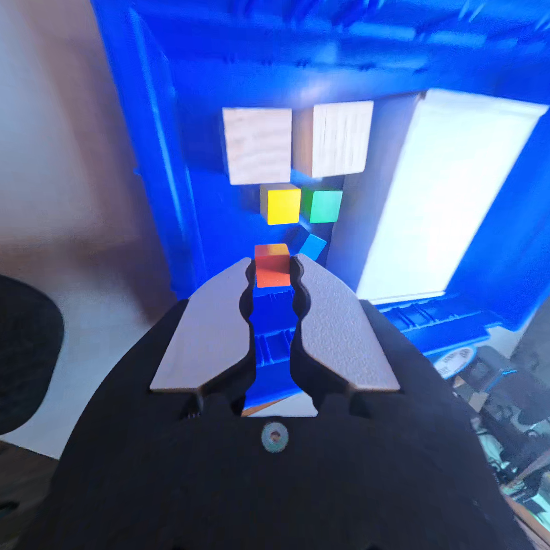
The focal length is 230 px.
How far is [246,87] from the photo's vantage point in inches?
5.90

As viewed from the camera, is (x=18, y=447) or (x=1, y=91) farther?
(x=18, y=447)

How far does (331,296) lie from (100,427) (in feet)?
0.267

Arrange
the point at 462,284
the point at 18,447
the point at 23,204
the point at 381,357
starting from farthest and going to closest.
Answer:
the point at 18,447 > the point at 462,284 > the point at 23,204 > the point at 381,357

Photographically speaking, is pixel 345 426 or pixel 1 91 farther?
pixel 1 91

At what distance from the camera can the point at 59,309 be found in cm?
19.3

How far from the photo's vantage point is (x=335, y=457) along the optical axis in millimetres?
46

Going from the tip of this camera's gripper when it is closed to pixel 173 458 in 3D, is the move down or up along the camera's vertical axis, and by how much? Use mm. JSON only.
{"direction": "down", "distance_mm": 45}

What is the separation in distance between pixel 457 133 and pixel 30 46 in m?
0.246

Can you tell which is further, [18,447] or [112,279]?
[18,447]

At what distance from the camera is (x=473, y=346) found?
0.373 m

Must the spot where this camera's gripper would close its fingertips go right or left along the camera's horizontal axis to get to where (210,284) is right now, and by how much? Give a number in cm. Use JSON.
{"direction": "left", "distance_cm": 2.8}

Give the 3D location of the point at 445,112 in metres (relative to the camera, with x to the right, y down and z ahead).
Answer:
(0.102, -0.097, 0.138)

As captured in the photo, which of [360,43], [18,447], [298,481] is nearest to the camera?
[298,481]

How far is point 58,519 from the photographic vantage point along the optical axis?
42mm

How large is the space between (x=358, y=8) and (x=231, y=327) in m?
0.135

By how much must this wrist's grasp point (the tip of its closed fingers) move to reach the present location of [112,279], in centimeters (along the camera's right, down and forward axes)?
(-13.5, 1.2, 4.8)

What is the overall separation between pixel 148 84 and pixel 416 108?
0.464 ft

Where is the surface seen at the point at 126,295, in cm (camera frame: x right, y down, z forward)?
(-13.0, 1.8, 20.3)

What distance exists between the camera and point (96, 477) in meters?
0.047

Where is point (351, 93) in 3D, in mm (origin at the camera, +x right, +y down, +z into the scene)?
(55, -132, 168)

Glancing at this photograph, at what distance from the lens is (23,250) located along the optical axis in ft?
0.540

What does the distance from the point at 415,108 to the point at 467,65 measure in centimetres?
7.6

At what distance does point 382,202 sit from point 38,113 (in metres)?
0.217

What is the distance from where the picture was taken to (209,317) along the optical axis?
0.281 ft

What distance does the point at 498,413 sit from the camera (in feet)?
8.677

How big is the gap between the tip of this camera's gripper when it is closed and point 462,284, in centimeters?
23.1
